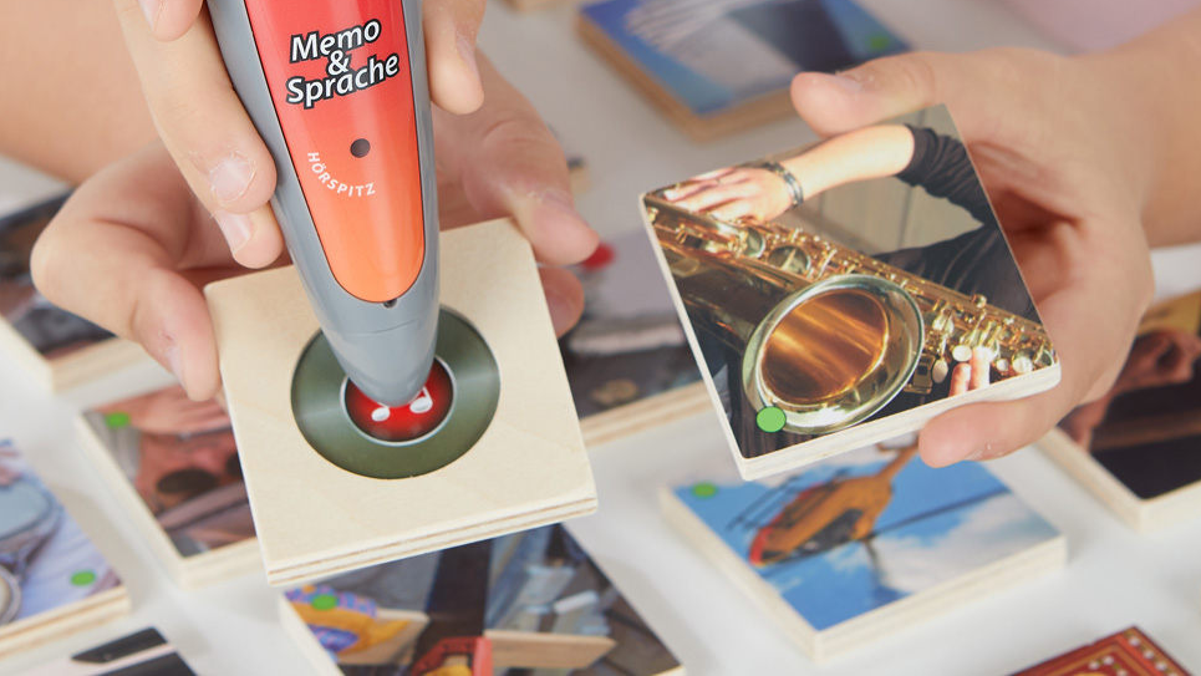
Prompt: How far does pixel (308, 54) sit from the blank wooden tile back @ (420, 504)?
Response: 3.4 inches

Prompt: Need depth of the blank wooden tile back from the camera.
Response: 17.0 inches

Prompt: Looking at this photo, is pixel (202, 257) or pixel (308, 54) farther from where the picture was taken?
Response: pixel (202, 257)

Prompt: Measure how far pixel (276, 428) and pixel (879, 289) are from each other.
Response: 4.4 inches

